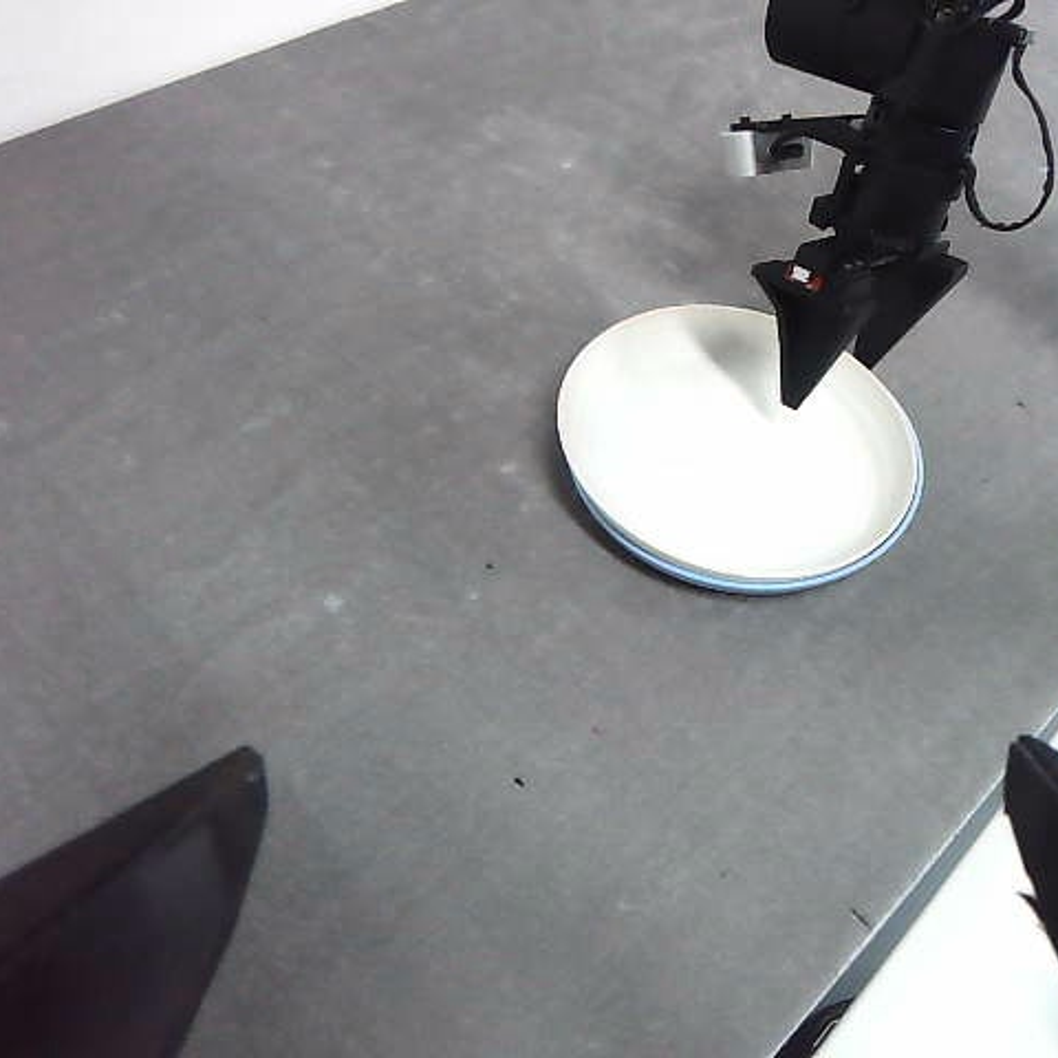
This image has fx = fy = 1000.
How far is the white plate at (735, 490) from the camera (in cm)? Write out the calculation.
Physical size ≈ 20.2 cm
Edges: (572, 369), (897, 536)
Apparent size = sqrt((897 - 572)^2 + (536 - 369)^2) = 365 px
Depth = focal length * physical size / apparent size = 1000 * 20.2 / 365 = 55.3 cm
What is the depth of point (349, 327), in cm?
62.7
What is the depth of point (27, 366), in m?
0.588
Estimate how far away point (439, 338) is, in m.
0.628
